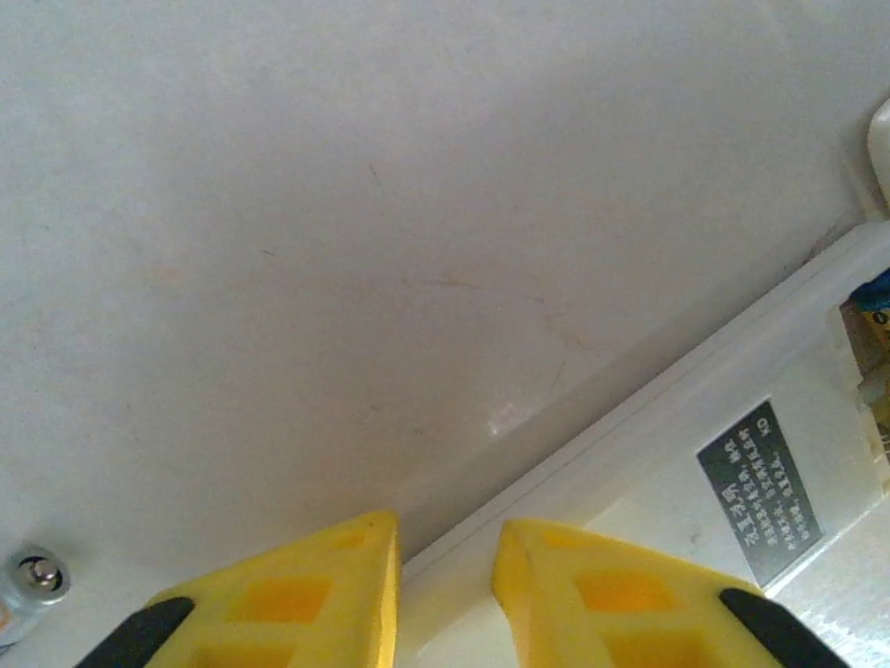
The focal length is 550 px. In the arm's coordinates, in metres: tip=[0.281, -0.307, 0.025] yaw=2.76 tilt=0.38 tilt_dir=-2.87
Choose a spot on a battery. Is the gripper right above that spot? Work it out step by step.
Battery: at (35, 581)
Spot straight below the gripper: (439, 509)
Error right in the picture ≈ -0.064 m
Error up in the picture ≈ 0.002 m
Picture right, in the arm's axes = (cos(yaw), sin(yaw)) = (cos(2.76), sin(2.76)) = (-0.928, 0.372)
Picture up, in the arm's axes = (-sin(yaw), cos(yaw)) = (-0.372, -0.928)
Move = error right × picture right + error up × picture up = -0.064 × (-0.928, 0.372) + 0.002 × (-0.372, -0.928) = (0.059, -0.026) m
Target = tip + move = (0.281, -0.307) + (0.059, -0.026) = (0.340, -0.333) m
Distance to move = √(0.059² + (-0.026)²) = 0.064 m
Lined up (within 0.02 m)? 0.064 ≥ 0.02, so no
